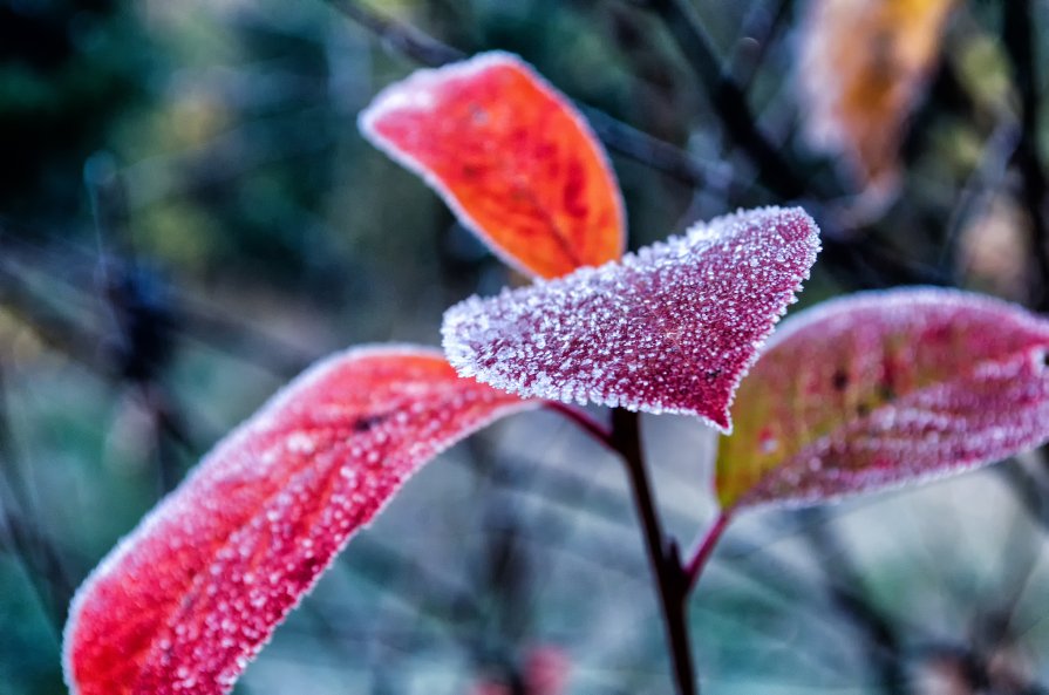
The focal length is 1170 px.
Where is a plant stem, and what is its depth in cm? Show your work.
Position in the image: (658, 551)
Opposite edges: (620, 408), (695, 694)
Span in pixels = sqrt((695 - 620)^2 + (694 - 408)^2) = 296 px
Actual span: about 2.9 cm
Distance = focal length * actual span / span in pixels = 1170 * 2.9 / 296 = 11.5 cm
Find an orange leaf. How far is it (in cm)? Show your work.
Position in the image: (505, 161)
Opposite edges: (404, 81), (620, 252)
Span in pixels = sqrt((620 - 404)^2 + (252 - 81)^2) = 275 px
Actual span: about 3.0 cm
Distance = focal length * actual span / span in pixels = 1170 * 3.0 / 275 = 12.8 cm
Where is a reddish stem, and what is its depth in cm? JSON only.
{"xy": [704, 550], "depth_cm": 12.8}
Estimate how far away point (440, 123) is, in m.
0.130
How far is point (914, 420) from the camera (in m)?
0.128
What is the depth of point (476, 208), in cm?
12.7
